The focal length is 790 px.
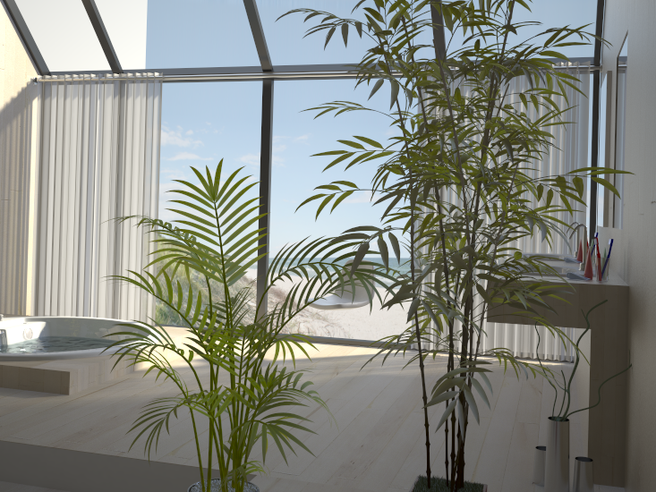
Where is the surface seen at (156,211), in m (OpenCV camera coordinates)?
(-1.40, -0.28, 6.43)

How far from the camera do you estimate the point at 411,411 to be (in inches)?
164

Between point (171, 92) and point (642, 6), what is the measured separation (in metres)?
13.7

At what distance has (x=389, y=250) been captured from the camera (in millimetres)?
16373

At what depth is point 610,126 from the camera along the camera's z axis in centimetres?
435

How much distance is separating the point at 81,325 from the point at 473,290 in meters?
2.92

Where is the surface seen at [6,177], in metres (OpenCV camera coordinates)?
(-2.62, -0.56, 6.38)

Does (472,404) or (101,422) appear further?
(101,422)

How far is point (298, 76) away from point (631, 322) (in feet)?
12.1

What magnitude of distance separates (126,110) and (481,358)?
11.2ft

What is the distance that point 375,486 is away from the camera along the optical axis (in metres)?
3.04

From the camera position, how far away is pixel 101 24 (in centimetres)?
622

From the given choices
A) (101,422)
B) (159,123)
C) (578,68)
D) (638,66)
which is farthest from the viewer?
(159,123)

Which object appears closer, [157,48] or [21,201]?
[21,201]

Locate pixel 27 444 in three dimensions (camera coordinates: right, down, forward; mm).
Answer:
(-1280, 842, 3401)

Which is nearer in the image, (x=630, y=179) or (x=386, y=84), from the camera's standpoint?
(x=630, y=179)

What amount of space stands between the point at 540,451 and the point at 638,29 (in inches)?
64.3

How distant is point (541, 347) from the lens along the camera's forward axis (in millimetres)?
5591

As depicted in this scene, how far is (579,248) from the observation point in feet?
14.7

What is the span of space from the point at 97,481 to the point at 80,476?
82mm

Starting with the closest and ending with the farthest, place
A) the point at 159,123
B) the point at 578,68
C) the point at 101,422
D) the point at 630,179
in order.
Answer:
the point at 630,179, the point at 101,422, the point at 578,68, the point at 159,123

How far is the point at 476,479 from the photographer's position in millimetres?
3160

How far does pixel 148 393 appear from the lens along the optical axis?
437 cm
